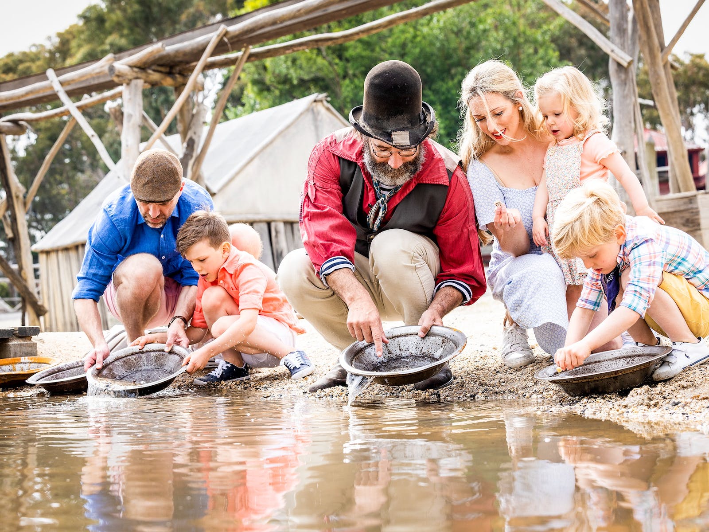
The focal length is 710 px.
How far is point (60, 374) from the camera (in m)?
3.945
